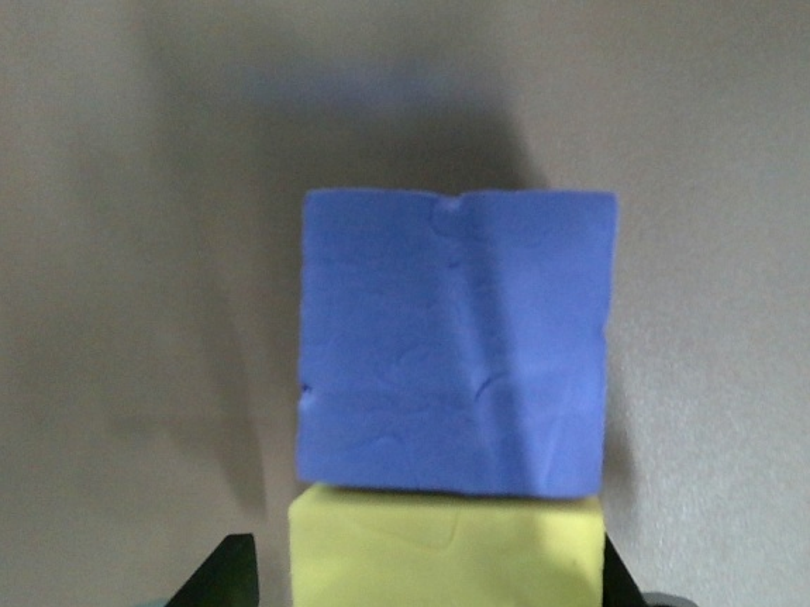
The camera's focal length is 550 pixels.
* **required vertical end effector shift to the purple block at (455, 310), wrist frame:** Up 7.2 centimetres.
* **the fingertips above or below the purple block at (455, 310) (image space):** Below.
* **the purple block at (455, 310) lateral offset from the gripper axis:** Right 1.1 centimetres.
